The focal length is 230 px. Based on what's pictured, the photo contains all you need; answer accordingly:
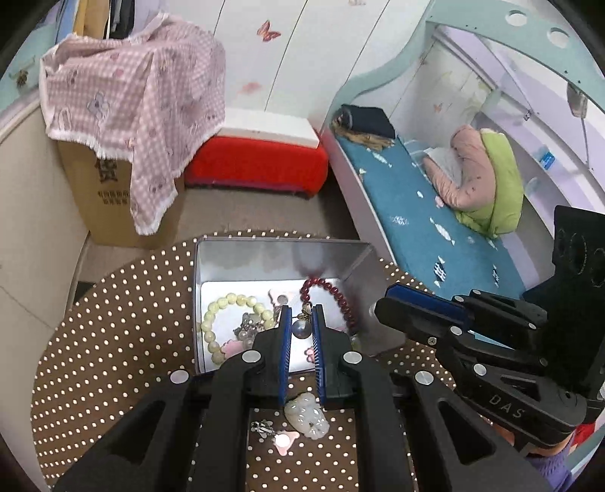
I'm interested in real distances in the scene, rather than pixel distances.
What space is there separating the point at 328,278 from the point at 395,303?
0.121m

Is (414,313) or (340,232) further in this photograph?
(340,232)

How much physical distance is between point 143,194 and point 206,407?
0.642 metres

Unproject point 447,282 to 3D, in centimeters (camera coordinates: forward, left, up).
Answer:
(76.2, -54.7, -10.7)

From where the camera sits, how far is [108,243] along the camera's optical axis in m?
0.834

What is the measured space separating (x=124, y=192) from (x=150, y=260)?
71.6cm

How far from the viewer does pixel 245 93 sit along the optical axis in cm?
108.1

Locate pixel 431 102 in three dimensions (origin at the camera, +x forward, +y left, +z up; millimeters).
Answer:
(1210, -902, 1063)

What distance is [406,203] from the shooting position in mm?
975

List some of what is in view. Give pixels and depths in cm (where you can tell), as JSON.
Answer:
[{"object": "pink checked cloth", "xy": [132, 98], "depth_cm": 37.4}, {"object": "red stool", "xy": [257, 159], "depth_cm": 110.4}, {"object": "pale green bead bracelet", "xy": [223, 318]}, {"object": "small silver charm", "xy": [262, 428], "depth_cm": 14.2}, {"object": "brown dotted cloth", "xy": [125, 310], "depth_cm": 15.8}, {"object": "bed", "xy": [416, 204], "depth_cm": 100.4}]

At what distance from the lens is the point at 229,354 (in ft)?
0.532

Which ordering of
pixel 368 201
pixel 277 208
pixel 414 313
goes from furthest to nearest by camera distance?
pixel 277 208 → pixel 368 201 → pixel 414 313

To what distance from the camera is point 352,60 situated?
38.70 inches

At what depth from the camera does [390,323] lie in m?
0.125

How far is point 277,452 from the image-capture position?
135 mm

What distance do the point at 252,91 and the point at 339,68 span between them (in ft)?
1.698

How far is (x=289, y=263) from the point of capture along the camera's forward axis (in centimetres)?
20.0

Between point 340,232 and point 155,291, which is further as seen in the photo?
point 340,232
